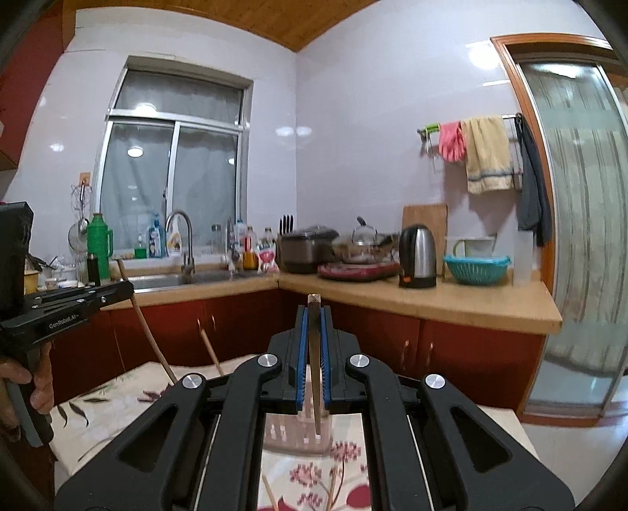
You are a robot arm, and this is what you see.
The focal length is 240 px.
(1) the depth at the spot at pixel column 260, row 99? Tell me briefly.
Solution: The spot at pixel column 260, row 99 is at a depth of 65.4 in.
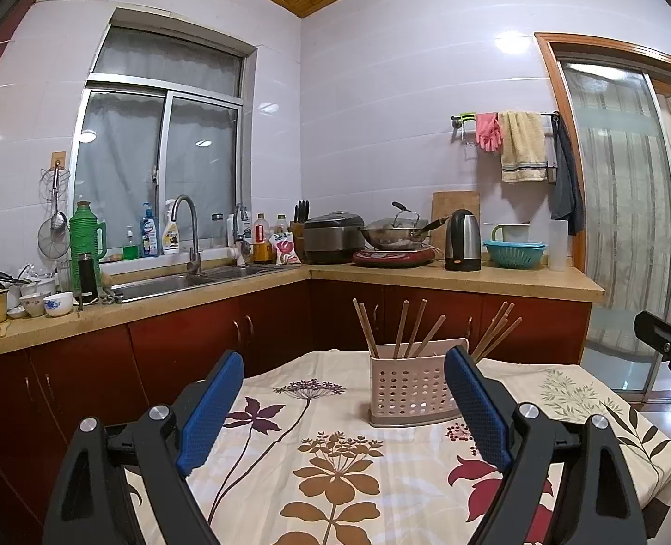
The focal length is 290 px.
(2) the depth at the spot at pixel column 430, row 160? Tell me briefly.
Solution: The spot at pixel column 430, row 160 is at a depth of 54.5 in.
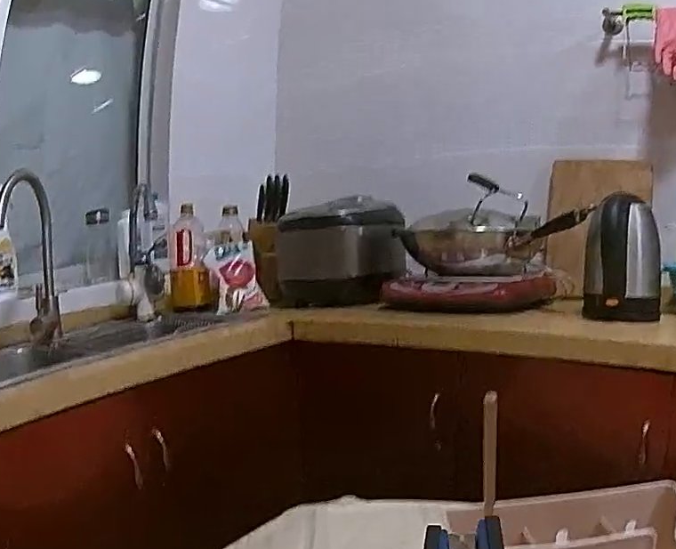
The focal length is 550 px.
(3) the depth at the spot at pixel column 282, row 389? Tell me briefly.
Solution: The spot at pixel column 282, row 389 is at a depth of 42.4 in.
